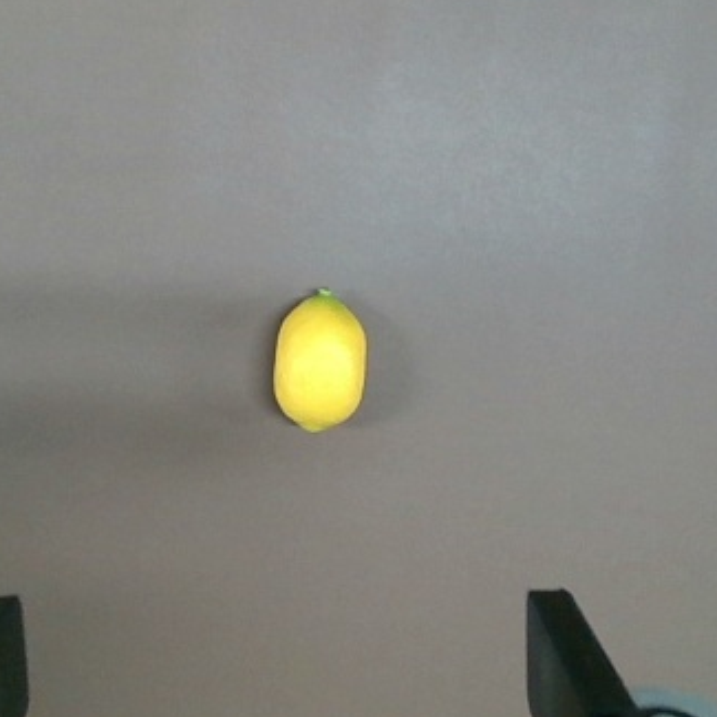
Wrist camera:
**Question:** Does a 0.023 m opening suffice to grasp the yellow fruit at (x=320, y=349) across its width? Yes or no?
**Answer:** no

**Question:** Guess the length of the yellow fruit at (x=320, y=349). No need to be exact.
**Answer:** Roughly 0.09 m at its longest.

